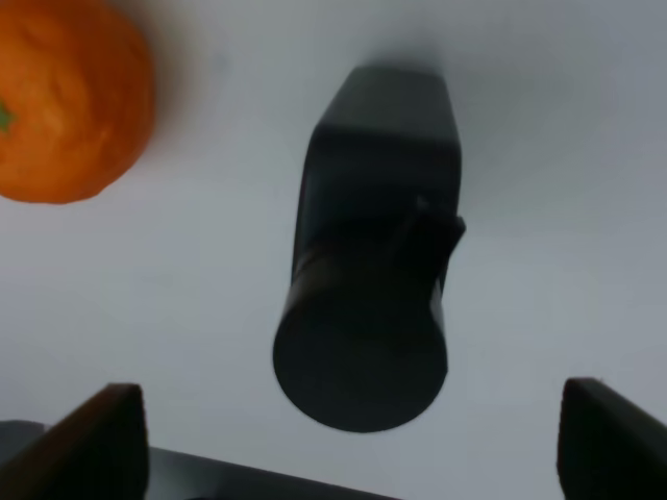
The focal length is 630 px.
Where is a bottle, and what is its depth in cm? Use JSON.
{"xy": [370, 250], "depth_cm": 12.1}
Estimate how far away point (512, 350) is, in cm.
26.7
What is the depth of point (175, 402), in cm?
30.1
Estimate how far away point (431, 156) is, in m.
0.13
